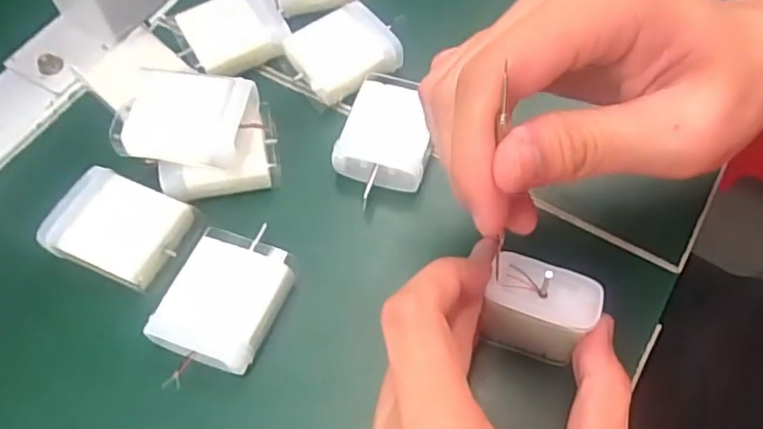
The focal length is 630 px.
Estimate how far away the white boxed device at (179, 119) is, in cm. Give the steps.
Edges: (124, 110), (255, 109)
Real span ≈ 5.7 cm
Span in pixels = √((255 − 124)² + (110 − 109)²) = 131 px
Distance = focal length × real span / span in pixels = 630 × 5.7 / 131 = 27.4 cm
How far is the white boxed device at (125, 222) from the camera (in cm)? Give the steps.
Edges: (58, 202), (175, 255)
Real span ≈ 5.5 cm
Span in pixels = √((175 − 58)² + (255 − 202)²) = 128 px
Distance = focal length × real span / span in pixels = 630 × 5.5 / 128 = 27.1 cm
